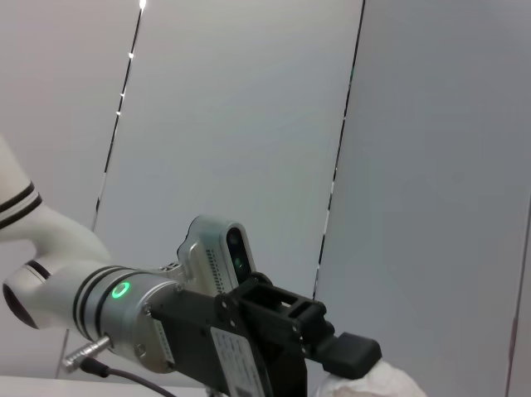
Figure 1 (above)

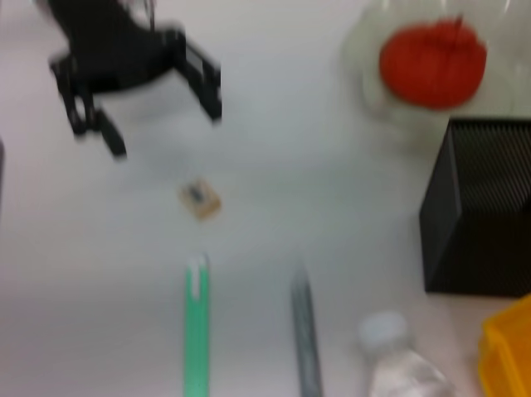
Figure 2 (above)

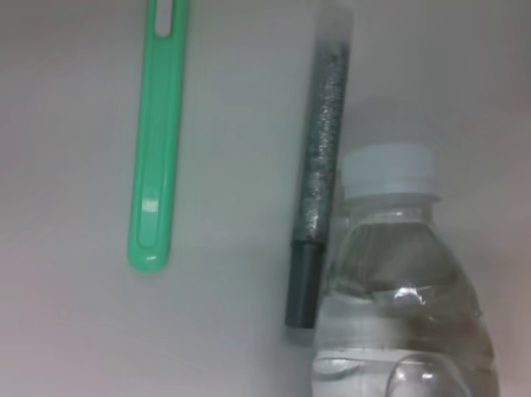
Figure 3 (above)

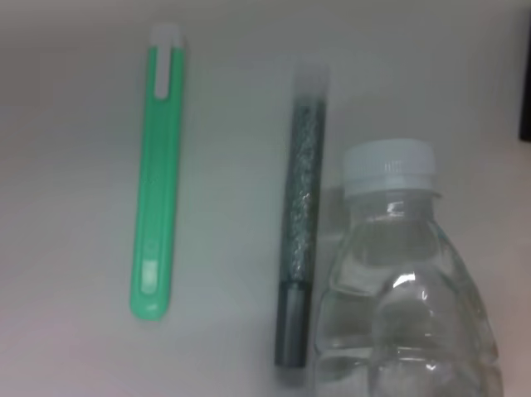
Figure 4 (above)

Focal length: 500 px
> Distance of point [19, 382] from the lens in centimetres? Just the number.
19.9
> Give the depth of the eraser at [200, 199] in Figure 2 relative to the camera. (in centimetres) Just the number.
40.9
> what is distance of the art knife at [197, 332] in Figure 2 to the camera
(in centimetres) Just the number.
34.7
